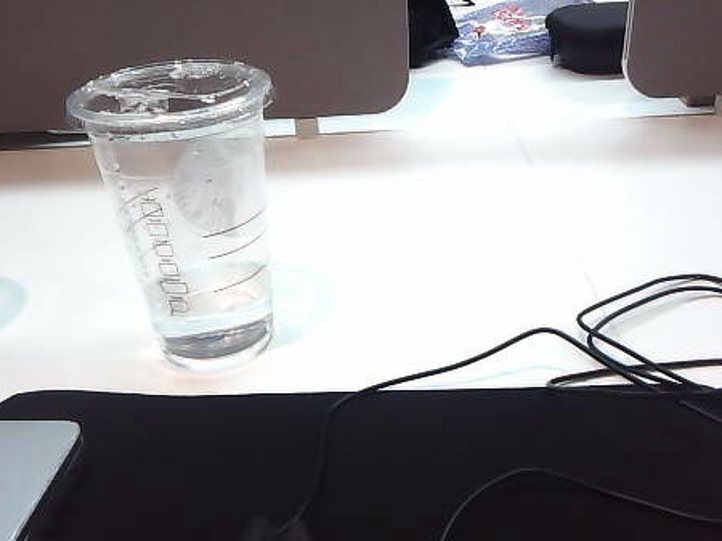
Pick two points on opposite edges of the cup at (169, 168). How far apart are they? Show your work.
True span ≈ 15.7 cm
Opposite edges: (169, 63), (169, 358)
Span in pixels = 358 − 63 = 295 px
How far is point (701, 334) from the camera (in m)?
0.399
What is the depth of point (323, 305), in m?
0.452
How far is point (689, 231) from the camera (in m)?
0.506
